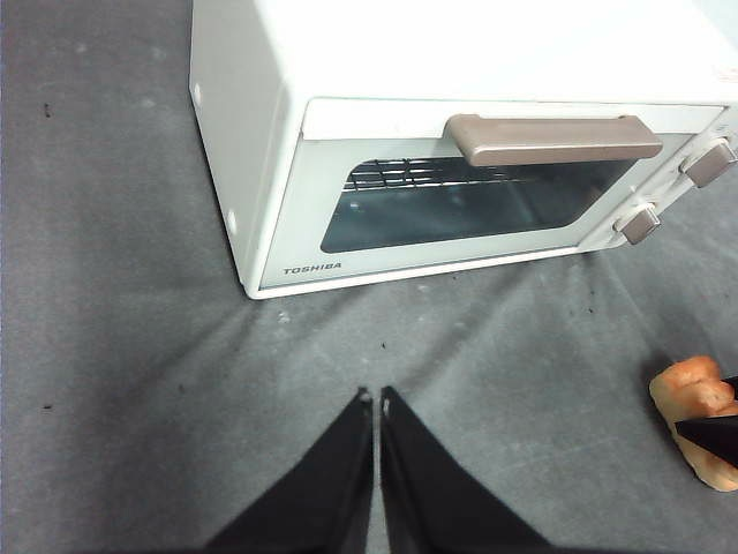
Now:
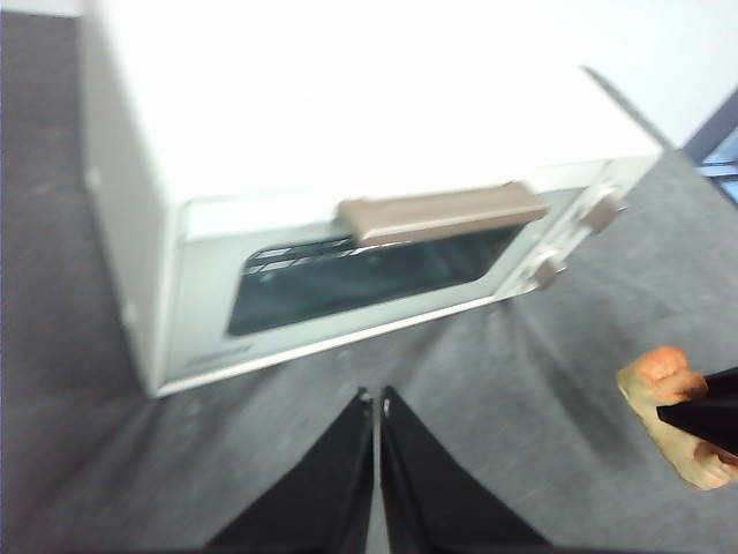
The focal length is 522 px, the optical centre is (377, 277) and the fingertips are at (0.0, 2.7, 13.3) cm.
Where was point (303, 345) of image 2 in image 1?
[388, 271]
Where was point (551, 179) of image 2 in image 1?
[663, 120]
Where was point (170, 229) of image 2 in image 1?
[291, 123]
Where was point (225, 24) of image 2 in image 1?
out of view
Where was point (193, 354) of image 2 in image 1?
[290, 263]
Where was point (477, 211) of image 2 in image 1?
[588, 140]
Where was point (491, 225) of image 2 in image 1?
[599, 156]
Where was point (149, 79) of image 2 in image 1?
out of view
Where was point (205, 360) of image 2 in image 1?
[300, 271]
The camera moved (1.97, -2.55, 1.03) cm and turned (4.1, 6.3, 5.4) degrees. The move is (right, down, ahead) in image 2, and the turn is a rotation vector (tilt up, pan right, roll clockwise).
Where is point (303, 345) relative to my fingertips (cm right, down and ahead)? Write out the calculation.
Same point in image 1: (388, 271)
Lens distortion: small
With the camera's turn undone = (388, 271) rotated by (-4.1, -6.3, -5.4) degrees = (332, 310)
Parallax in y = 310 - 345 = -35 px
Pixels from centre = 310 - 277 = 33 px
Depth = (focal length · move down - pixels from centre · move ahead) / parallax = (522 · (-2.55) - 33 · 1.03) / (-35) = (-1331.1 - 33.99) / (-35) = -1365.09 / (-35) = 39.0 cm
Right of the camera = (x - centre x) · depth / focal length = (303 - 377) · 39.0 / 522 = -5.5 cm
Down from the camera = (y - centre y) · depth / focal length = (345 - 277) · 39.0 / 522 = 5.1 cm
From the fingertips = (right, down, depth) - fingertips = (-5.5, 5.1, 39.0) - (0.0, 2.7, 13.3) = (-5.5, 2.4, 25.7) cm
Would the fingertips close on that exact spot? no
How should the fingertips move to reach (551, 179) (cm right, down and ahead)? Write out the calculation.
Same point in image 1: (663, 120)
Lens distortion: small
With the camera's turn undone = (663, 120) rotated by (-4.1, -6.3, -5.4) degrees = (575, 145)
Parallax in y = 145 - 179 = -34 px
Pixels from centre = 145 - 277 = -132 px
Depth = (focal length · move down - pixels from centre · move ahead) / parallax = (522 · (-2.55) - (-132) · 1.03) / (-34) = (-1331.1 - (-135.96)) / (-34) = -1195.14 / (-34) = 35.2 cm
Right of the camera = (x - centre x) · depth / focal length = (551 - 377) · 35.2 / 522 = 11.7 cm
Down from the camera = (y - centre y) · depth / focal length = (179 - 277) · 35.2 / 522 = -6.6 cm
From the fingertips = (right, down, depth) - fingertips = (11.7, -6.6, 35.2) - (0.0, 2.7, 13.3) = (11.7, -9.3, 21.9) cm
Would the fingertips close on that exact spot? no
